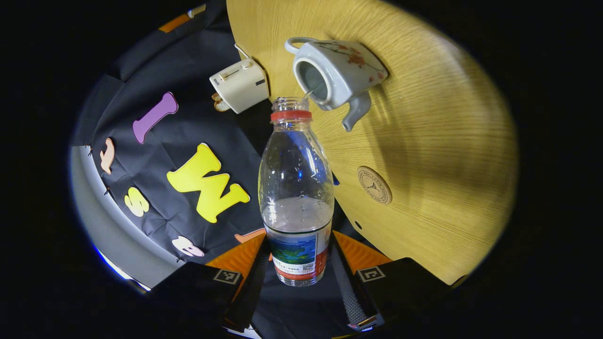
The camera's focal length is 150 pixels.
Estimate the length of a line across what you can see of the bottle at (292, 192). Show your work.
True size ≈ 5.5 cm
Endpoints: (258, 192), (333, 192)
Apparent size = 333 - 258 = 75 px
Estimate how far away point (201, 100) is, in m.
0.518
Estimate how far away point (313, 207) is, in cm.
10.0
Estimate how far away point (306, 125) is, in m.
0.100
